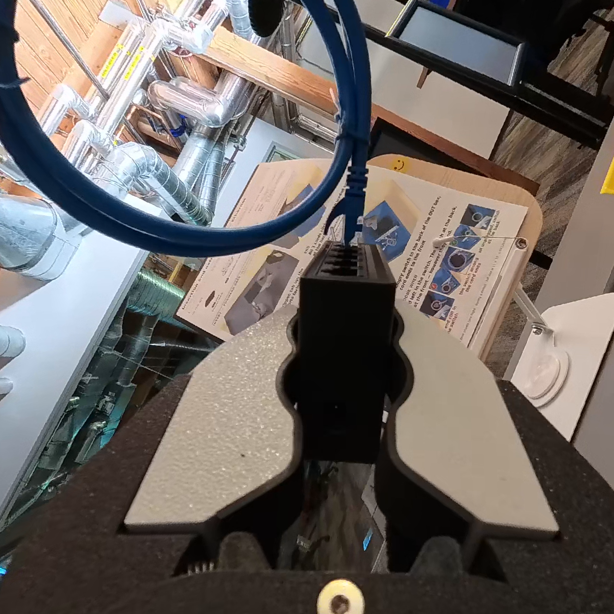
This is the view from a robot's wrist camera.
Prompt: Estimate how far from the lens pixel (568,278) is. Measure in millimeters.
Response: 535 mm

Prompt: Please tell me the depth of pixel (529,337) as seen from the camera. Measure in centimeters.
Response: 55.1 cm

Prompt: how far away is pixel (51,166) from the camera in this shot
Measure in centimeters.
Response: 10.5 cm

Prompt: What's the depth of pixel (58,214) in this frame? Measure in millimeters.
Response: 2643 mm

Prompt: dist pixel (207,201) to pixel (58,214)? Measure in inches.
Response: 52.3 in

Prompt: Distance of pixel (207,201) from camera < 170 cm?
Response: no

